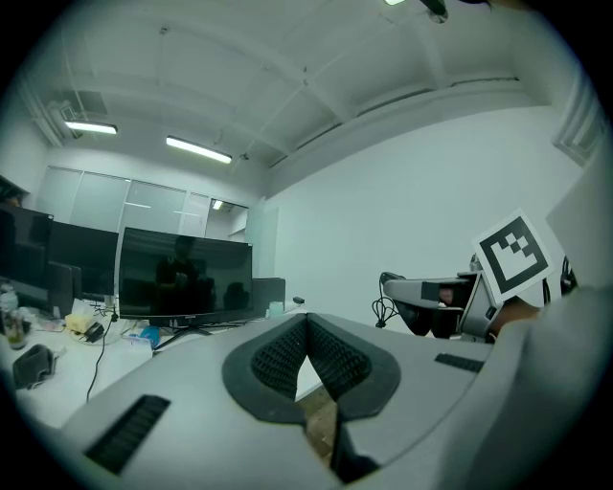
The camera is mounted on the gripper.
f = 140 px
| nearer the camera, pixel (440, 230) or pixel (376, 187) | Pixel (440, 230) |
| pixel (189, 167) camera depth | 2.6 m |
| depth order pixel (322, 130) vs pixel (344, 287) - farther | Pixel (322, 130) |
